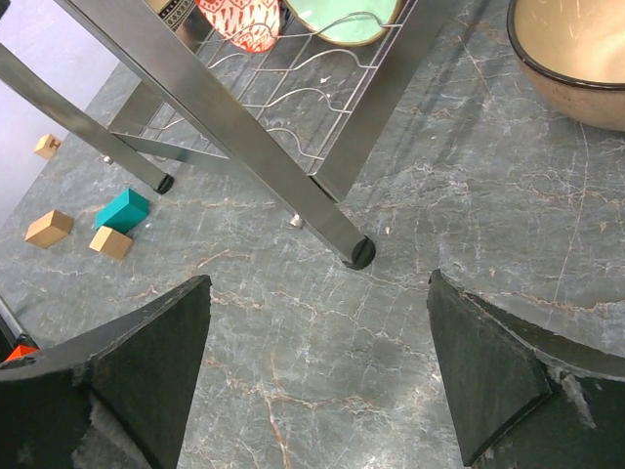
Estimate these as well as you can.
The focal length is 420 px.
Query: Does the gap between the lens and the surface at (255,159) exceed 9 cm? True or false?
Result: true
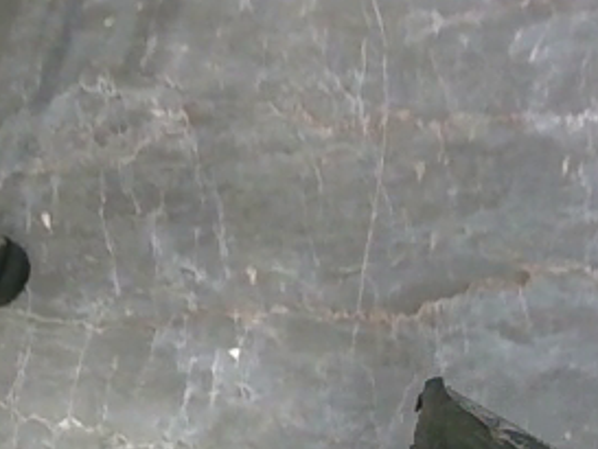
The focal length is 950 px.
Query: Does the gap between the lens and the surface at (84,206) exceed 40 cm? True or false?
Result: false
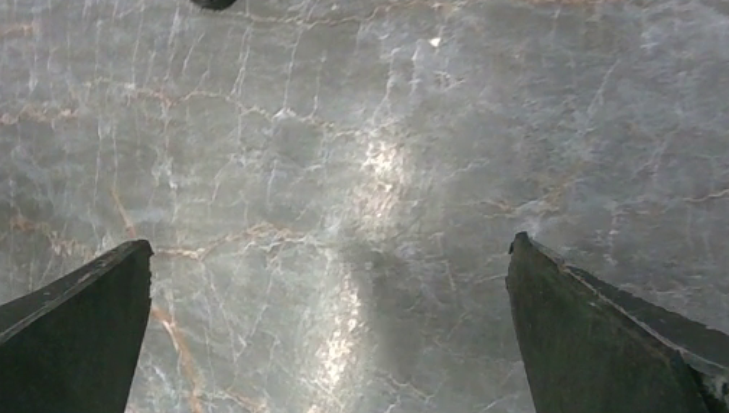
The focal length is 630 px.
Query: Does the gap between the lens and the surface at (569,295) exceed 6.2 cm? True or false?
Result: true
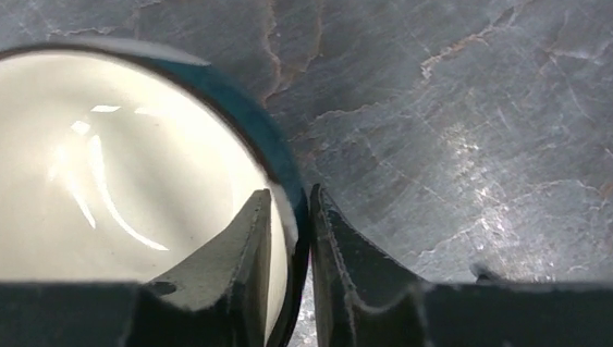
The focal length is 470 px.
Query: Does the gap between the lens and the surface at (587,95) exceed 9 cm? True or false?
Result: true
